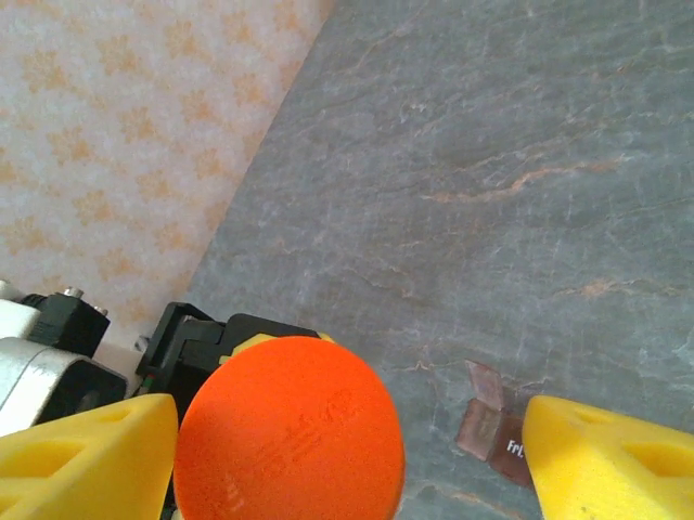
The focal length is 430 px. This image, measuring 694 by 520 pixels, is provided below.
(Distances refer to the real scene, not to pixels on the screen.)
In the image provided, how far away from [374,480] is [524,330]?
0.936 feet

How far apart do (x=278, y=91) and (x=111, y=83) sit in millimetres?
268

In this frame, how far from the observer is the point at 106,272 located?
2.211 feet

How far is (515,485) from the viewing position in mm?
294

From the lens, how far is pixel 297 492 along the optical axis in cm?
7.3

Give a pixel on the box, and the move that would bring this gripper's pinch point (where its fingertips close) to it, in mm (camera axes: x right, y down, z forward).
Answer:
[490,420], offset (99, 82, 207)

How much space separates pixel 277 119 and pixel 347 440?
26.23 inches

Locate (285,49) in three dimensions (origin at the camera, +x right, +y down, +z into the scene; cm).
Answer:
(-11.5, -36.3, 73.8)

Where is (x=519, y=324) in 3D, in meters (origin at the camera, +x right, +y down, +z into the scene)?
(0.132, 0.053, 0.330)

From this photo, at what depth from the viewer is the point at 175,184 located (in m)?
0.697

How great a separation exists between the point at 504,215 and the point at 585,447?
0.320 meters

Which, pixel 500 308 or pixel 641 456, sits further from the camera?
pixel 500 308

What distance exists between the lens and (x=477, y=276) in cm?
36.6

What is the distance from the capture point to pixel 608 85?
1.136ft

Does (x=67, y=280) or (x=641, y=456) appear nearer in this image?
(x=641, y=456)

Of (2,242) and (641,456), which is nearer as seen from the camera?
(641,456)

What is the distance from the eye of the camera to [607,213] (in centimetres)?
31.4

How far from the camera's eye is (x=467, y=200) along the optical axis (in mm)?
397
